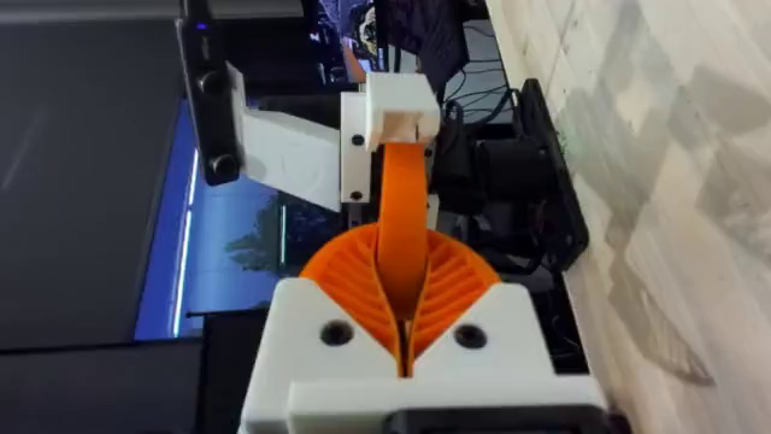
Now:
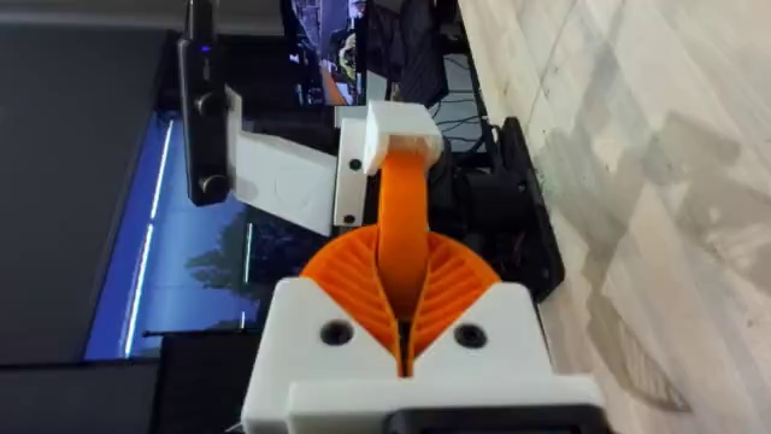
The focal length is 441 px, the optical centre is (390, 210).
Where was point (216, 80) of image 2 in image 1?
[216, 58]
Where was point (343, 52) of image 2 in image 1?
[364, 27]
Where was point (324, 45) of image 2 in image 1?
[344, 21]
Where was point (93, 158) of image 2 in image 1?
[130, 149]
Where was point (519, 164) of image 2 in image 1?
[540, 127]
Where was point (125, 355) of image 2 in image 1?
[174, 335]
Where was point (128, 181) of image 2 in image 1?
[164, 170]
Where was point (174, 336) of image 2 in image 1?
[215, 317]
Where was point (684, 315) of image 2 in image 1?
[715, 278]
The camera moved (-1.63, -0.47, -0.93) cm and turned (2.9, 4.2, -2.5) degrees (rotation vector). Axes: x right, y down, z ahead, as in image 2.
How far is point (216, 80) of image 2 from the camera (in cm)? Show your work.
Same point in image 1: (216, 58)
Lens distortion: small
With the camera's turn undone = (216, 58) rotated by (-2.9, -4.2, 2.5) degrees = (187, 70)
Disparity in x = 187 - 216 = -29 px
Pixels from centre = 187 - 390 = -203 px
Depth = (focal length * move right - pixels from centre * move ahead) / disparity = (441 * (-1.63) - (-203) * (-0.93)) / (-29) = (-718.83 - 188.79) / (-29) = -907.62 / (-29) = 31.3 cm
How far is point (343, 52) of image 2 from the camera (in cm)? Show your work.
Same point in image 1: (364, 27)
Lens distortion: small
With the camera's turn undone = (364, 27) rotated by (-2.9, -4.2, 2.5) degrees = (340, 50)
Disparity in x = 340 - 343 = -3 px, too small to triangulate
Depth ≈ 191.8 cm
